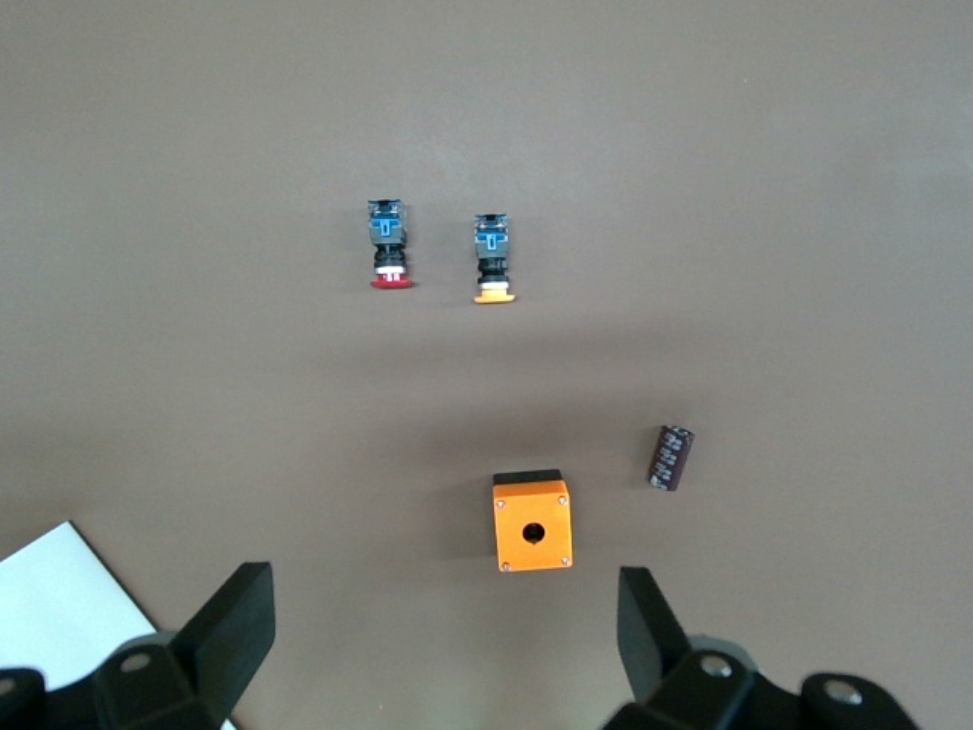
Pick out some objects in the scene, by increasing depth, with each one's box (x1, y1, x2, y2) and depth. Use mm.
- orange square box: [493, 470, 573, 572]; 563 mm
- black cylindrical capacitor: [648, 426, 695, 491]; 594 mm

